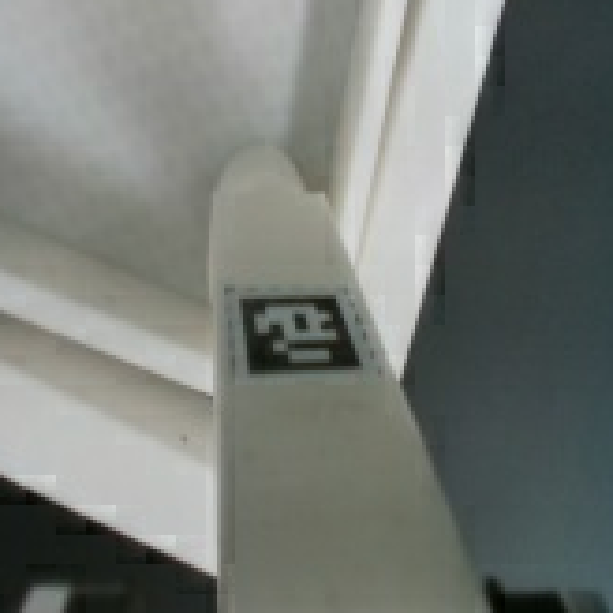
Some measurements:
Input: Compute the depth of the surface at <584, 487> in camera coordinates.
Output: 236 millimetres.
Input: For this photo, is the surface at <476, 439> or the surface at <248, 390> closer to the camera?
Output: The surface at <248, 390>.
Input: How far away from the viewer does the surface at <69, 125> sit?
Output: 179 millimetres.
Input: The surface at <35, 128> or the surface at <584, 338>: which one is farther away from the camera?
Output: The surface at <584, 338>.
Input: How far is the surface at <353, 110> from me, looking through this camera?
Output: 180 millimetres.
